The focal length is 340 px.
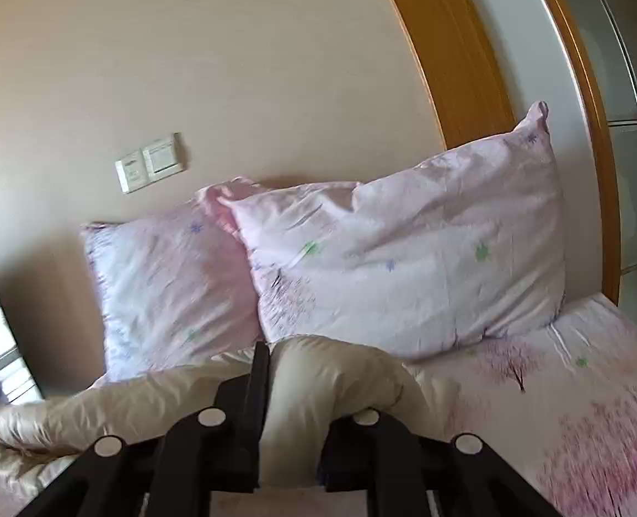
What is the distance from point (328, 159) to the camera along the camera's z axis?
60.3cm

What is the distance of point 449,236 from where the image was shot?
0.421m

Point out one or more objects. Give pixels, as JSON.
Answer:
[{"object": "hem", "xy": [68, 412]}]

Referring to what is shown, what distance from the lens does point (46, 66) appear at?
0.594 metres

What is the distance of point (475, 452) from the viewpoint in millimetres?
63

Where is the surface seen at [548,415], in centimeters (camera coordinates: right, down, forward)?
(26.5, 17.1, 29.0)

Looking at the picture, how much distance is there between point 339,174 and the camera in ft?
1.996

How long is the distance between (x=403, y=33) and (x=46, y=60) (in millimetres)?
911

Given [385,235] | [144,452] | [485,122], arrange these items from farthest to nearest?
[485,122]
[385,235]
[144,452]

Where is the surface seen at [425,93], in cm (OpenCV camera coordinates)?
(20.1, -30.0, 55.2)

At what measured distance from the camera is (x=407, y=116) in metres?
0.567

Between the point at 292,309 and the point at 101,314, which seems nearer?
the point at 292,309

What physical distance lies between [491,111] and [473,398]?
48.7cm

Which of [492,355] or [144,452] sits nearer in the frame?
[144,452]

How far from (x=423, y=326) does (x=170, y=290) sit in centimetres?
44.1

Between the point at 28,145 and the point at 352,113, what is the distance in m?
0.859

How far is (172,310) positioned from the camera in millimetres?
581

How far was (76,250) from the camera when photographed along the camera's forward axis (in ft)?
2.306
